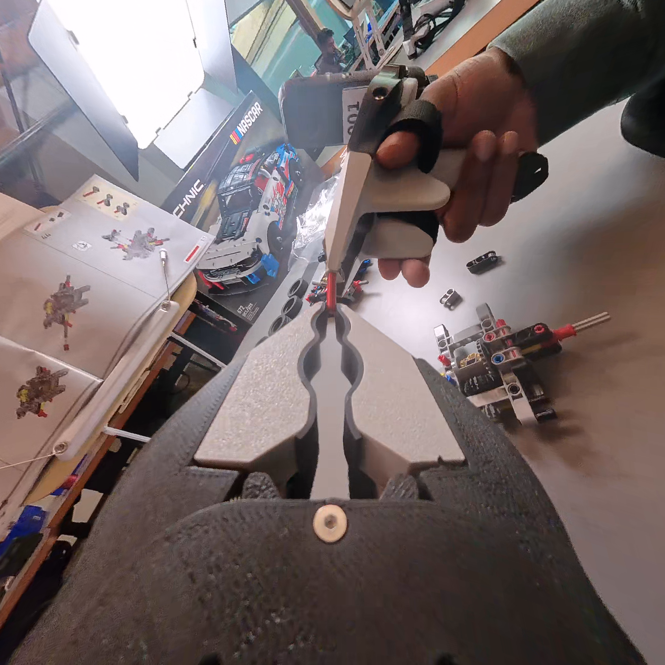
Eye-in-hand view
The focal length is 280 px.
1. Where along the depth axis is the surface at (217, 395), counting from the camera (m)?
Looking through the camera, the surface at (217, 395) is about 0.081 metres away.
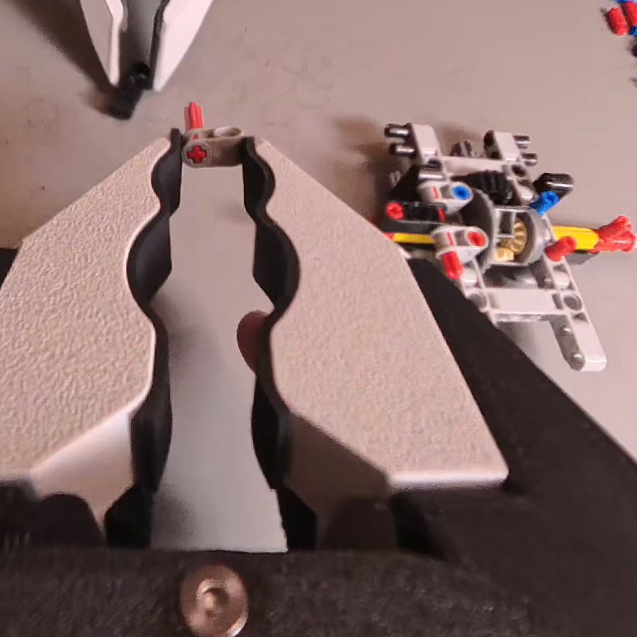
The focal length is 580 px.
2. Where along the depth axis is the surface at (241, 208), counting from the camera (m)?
Looking through the camera, the surface at (241, 208) is about 0.190 metres away.
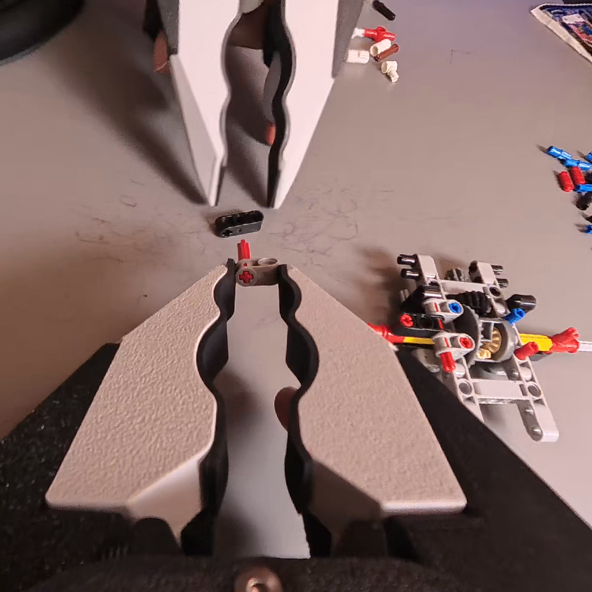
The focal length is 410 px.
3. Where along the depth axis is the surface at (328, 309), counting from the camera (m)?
Looking through the camera, the surface at (328, 309) is about 0.109 metres away.
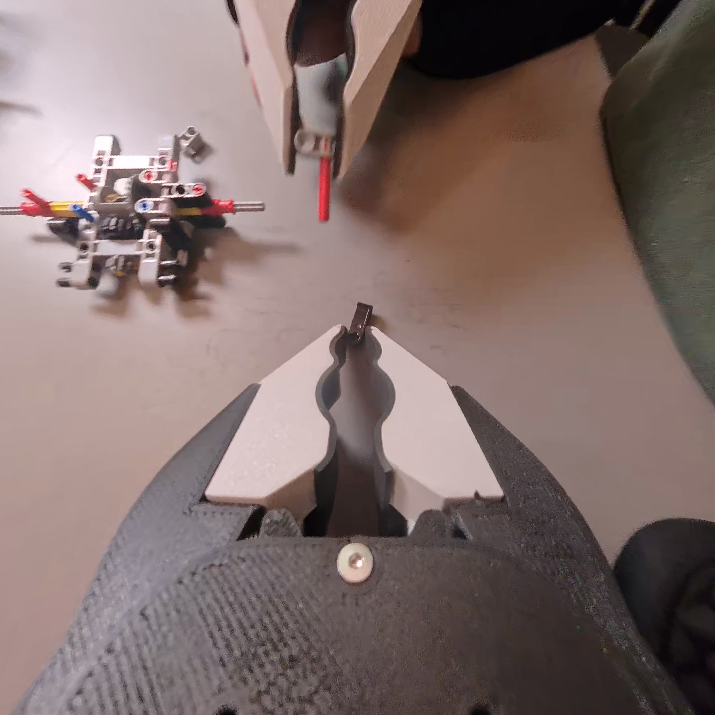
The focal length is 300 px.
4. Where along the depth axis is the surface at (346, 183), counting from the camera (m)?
Looking through the camera, the surface at (346, 183) is about 0.180 metres away.
